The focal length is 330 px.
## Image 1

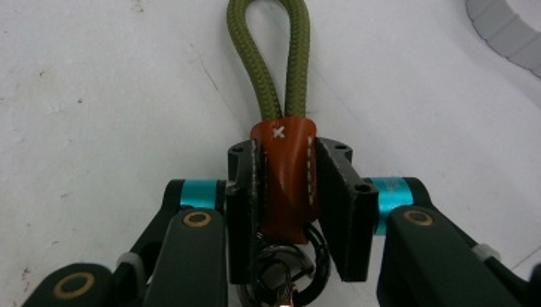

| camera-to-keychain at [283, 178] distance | 8.9 cm. |
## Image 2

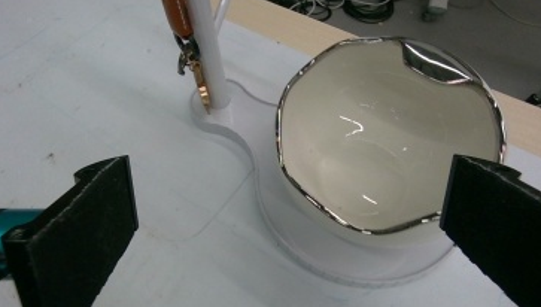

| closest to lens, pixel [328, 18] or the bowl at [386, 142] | The bowl at [386, 142]. |
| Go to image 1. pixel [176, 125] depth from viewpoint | 11.8 cm. |
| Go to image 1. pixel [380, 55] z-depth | 12.9 cm. |
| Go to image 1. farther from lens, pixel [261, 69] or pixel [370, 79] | Pixel [370, 79]. |
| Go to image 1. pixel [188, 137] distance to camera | 11.7 cm. |
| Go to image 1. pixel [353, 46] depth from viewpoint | 12.9 cm. |
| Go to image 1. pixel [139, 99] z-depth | 12.0 cm. |
